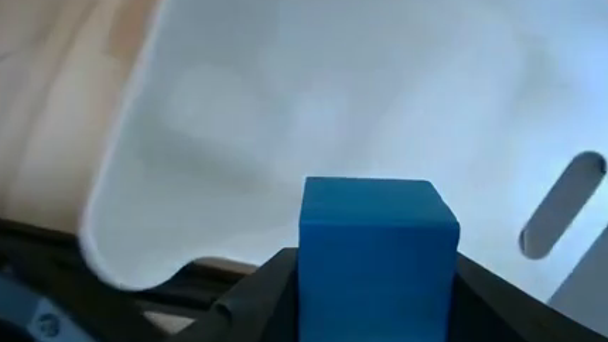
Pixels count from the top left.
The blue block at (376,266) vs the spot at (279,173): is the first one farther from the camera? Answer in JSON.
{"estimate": false}
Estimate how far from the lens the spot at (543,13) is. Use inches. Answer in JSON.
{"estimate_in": 8.7}
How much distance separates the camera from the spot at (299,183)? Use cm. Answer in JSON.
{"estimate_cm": 22.8}
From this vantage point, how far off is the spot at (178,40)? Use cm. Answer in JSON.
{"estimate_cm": 18.4}
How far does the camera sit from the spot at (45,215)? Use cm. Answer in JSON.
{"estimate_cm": 19.9}
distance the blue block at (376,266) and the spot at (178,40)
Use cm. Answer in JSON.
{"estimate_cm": 13.4}
